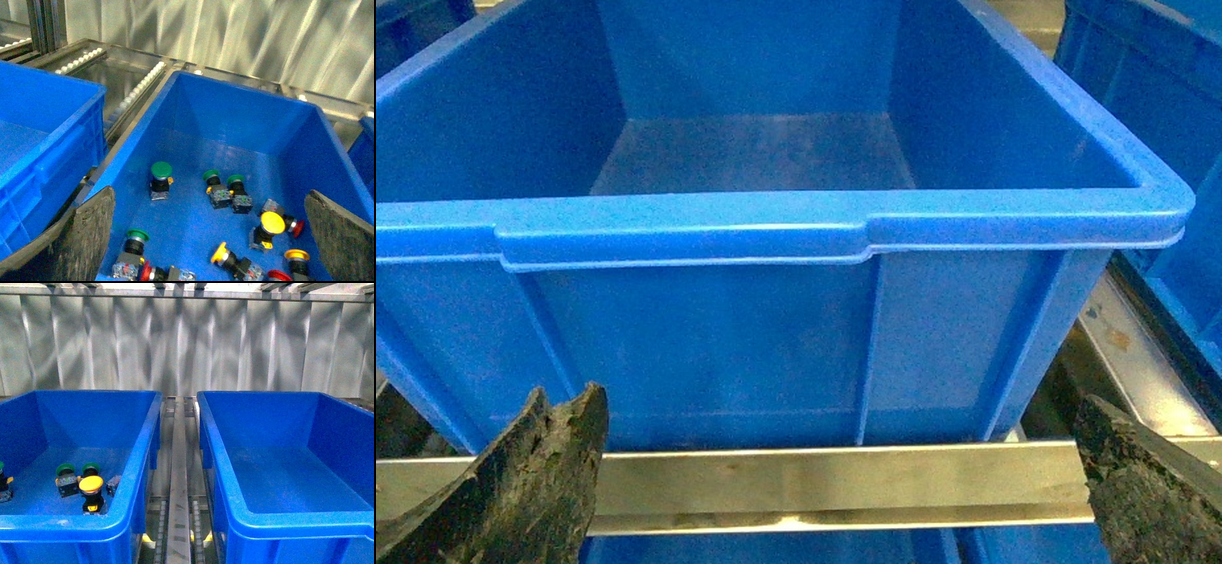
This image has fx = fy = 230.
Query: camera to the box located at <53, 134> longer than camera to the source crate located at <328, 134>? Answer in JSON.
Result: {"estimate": false}
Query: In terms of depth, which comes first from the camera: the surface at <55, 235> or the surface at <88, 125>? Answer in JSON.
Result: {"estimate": "surface at <55, 235>"}
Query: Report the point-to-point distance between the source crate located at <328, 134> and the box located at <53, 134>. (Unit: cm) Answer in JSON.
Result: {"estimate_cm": 48.9}
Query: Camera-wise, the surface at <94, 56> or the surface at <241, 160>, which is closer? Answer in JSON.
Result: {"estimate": "surface at <241, 160>"}
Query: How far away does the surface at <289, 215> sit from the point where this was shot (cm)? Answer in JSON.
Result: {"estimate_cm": 44.2}
